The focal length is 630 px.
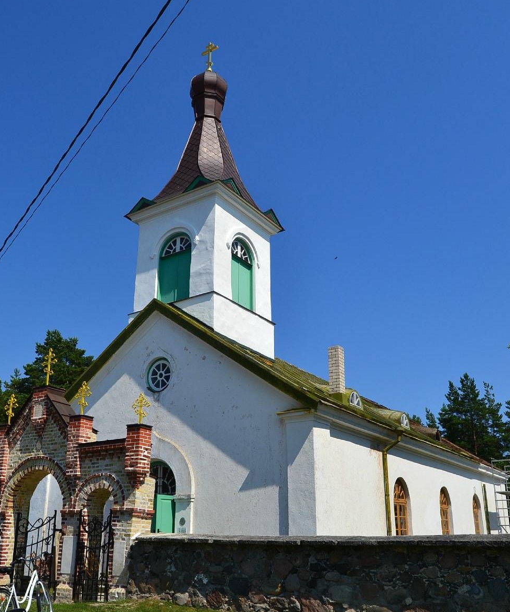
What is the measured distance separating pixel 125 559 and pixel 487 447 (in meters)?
41.9

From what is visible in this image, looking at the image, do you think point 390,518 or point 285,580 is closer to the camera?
point 285,580

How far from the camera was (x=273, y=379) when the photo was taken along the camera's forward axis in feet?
44.8

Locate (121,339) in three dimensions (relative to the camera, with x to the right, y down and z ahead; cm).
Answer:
(-360, 89, 1692)

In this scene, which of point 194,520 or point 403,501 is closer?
point 194,520

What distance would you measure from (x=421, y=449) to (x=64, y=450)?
10.8 meters

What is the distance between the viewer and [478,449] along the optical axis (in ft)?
157

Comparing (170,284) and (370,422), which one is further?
(170,284)

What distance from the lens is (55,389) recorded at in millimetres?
14229

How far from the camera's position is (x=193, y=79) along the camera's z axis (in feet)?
72.8

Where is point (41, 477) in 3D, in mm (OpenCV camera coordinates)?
(-4837, 3885, 14188)

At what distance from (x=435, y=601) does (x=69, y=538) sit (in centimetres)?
757

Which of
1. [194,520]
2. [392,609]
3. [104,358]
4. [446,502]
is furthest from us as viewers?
[446,502]

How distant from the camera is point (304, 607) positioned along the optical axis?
27.8 feet

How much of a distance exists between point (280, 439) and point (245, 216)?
27.8 feet

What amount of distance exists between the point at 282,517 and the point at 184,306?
279 inches

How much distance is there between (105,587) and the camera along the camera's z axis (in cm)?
1112

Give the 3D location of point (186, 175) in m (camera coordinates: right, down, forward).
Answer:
(-2.20, -4.17, 19.99)

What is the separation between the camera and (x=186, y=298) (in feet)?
58.6

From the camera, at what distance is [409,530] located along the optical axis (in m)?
17.6

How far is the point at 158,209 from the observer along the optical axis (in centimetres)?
1951

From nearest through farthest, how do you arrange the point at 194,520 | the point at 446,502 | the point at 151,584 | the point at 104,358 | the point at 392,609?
the point at 392,609, the point at 151,584, the point at 194,520, the point at 104,358, the point at 446,502

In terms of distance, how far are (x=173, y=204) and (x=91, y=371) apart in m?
5.64
